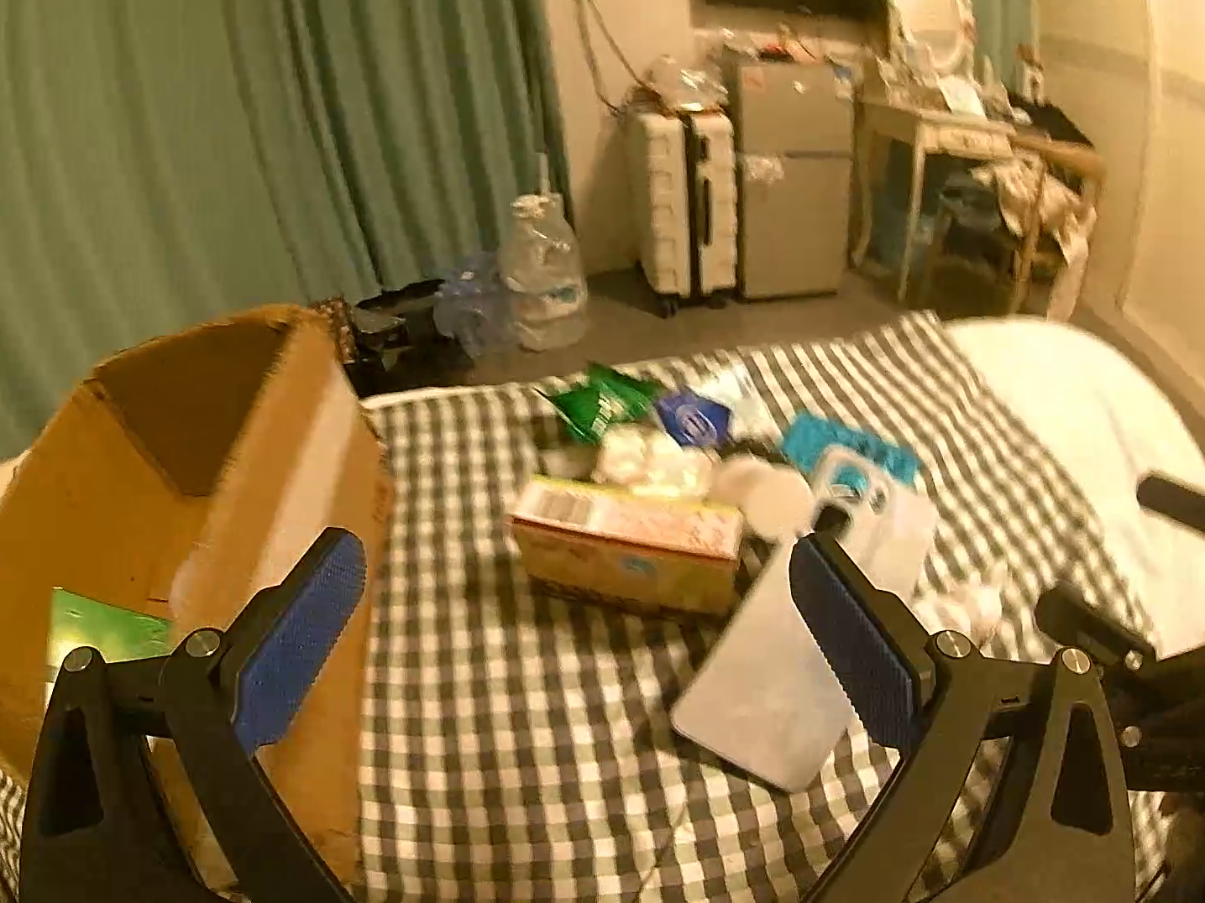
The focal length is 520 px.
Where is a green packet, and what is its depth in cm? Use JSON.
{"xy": [612, 397], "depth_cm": 34.5}
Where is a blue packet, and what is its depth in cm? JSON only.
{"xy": [696, 423], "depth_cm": 31.6}
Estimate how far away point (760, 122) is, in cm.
128.9
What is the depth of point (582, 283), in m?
1.517
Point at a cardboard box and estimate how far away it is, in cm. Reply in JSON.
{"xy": [626, 548], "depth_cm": 20.8}
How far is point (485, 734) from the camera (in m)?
0.205
